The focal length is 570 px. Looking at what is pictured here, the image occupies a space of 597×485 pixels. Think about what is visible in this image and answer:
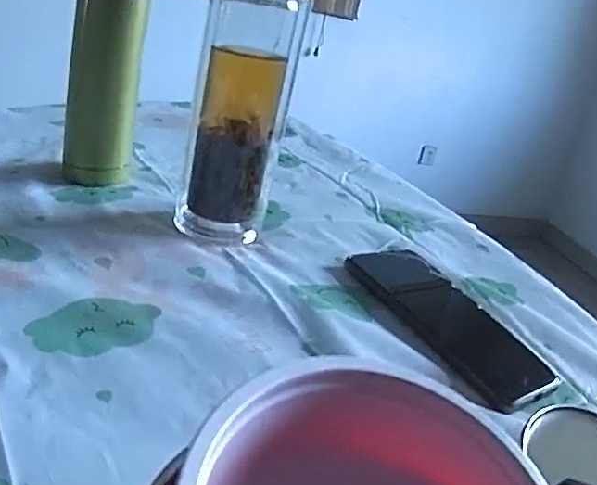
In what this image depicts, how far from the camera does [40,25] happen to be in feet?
4.971

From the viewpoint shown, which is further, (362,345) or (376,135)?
(376,135)

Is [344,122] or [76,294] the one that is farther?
[344,122]

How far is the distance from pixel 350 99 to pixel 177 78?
0.726m

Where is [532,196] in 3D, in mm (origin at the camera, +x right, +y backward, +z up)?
(1371, -3155, 332)

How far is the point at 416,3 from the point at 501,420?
2220 mm

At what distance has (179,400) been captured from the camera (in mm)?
248

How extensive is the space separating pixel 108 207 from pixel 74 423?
229 millimetres

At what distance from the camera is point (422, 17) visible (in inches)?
87.80

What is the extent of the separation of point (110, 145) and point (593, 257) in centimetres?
322.9

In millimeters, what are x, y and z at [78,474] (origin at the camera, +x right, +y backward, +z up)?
(-85, -193, -87)

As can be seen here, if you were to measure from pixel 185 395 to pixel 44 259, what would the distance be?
0.468 feet

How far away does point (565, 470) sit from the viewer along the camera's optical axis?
232 millimetres

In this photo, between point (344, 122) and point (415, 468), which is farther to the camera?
point (344, 122)

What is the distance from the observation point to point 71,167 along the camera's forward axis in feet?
1.467

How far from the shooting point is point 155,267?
34.8 centimetres

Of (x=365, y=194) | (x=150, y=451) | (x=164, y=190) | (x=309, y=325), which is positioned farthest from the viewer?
(x=365, y=194)

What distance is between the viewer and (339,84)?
2.191 metres

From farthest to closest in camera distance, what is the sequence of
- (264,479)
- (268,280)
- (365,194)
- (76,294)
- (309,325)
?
1. (365,194)
2. (268,280)
3. (309,325)
4. (76,294)
5. (264,479)

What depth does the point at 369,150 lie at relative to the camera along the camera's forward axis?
241.6 cm

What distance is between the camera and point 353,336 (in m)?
0.329

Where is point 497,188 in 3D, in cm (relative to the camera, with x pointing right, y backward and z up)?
(107.7, -296.8, 33.3)

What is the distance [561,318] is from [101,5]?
0.441 m
